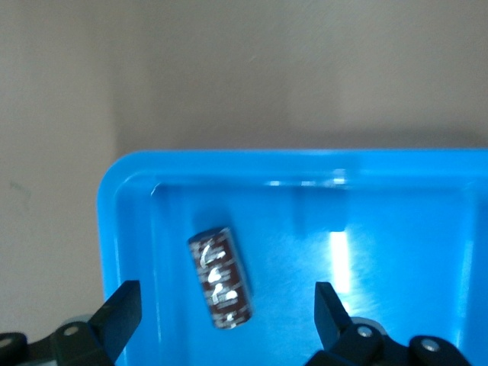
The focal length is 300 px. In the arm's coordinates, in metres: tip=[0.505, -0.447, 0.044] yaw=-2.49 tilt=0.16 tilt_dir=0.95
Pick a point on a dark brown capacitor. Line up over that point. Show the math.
Dark brown capacitor: at (220, 276)
Going straight down, the gripper lands at: (238, 271)
Offset right in the image ≈ -0.011 m
Offset up in the image ≈ -0.002 m
Image right, in the arm's axes = (cos(yaw), sin(yaw)) = (cos(-2.49), sin(-2.49)) = (-0.795, -0.606)
Image up, in the arm's axes = (-sin(yaw), cos(yaw)) = (0.606, -0.795)
Move = offset right · image right + offset up · image up = -0.011 · (-0.795, -0.606) + (-0.002) · (0.606, -0.795) = (0.008, 0.008) m
New position = tip + move = (0.505, -0.447) + (0.008, 0.008) = (0.513, -0.439) m
Length of the move = √(0.008² + 0.008²) = 0.011 m
Lined up before moving (within 0.02 m)? 0.011 < 0.02, so yes
